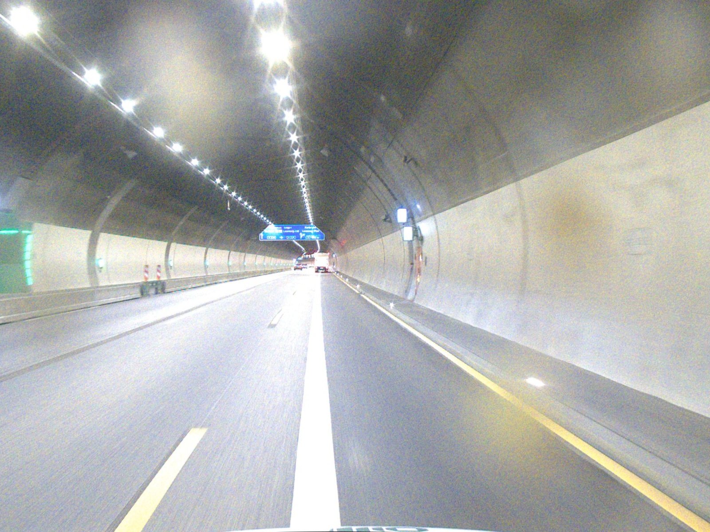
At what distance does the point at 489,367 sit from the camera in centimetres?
1050

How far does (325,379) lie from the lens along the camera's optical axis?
378 inches

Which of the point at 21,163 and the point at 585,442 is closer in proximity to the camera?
the point at 585,442

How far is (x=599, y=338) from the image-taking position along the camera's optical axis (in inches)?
396

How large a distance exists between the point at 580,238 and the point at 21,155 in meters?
22.1

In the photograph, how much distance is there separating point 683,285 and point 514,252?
22.8 ft

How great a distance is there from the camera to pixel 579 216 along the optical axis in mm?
11265

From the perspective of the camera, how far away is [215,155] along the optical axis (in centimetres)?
4460

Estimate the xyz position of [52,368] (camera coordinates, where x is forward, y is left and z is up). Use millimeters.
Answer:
(10018, 4285, -1376)

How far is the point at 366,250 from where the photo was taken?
60559mm

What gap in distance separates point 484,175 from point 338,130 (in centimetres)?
1329

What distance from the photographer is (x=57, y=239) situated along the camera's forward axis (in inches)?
1355

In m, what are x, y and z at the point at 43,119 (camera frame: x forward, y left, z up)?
(25.19, 11.09, 4.96)

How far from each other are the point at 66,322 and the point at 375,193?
20.7 metres

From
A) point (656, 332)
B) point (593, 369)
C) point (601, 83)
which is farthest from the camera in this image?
point (593, 369)

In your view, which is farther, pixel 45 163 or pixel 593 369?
pixel 45 163

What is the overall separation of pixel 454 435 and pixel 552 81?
607cm

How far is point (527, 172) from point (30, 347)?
943cm

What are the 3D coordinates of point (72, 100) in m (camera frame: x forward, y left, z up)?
(25.34, 10.10, 5.65)

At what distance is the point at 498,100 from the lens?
13.1 metres

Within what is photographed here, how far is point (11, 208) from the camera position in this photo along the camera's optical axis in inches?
1109

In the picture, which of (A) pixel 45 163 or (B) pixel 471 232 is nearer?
(B) pixel 471 232

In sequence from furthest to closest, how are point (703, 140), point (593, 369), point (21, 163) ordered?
point (21, 163)
point (593, 369)
point (703, 140)
